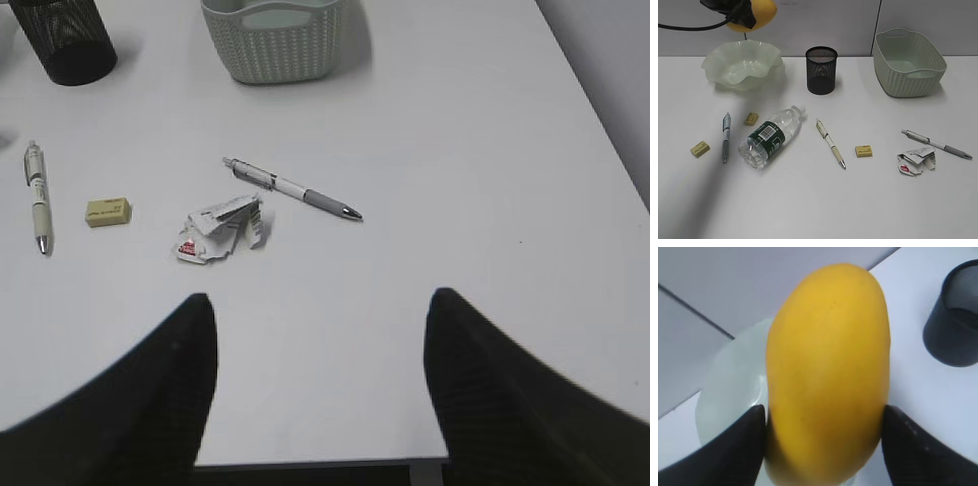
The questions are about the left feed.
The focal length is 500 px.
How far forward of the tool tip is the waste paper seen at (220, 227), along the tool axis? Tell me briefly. Approx. 26.3cm.
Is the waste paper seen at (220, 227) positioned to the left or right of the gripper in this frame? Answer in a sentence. That's left.
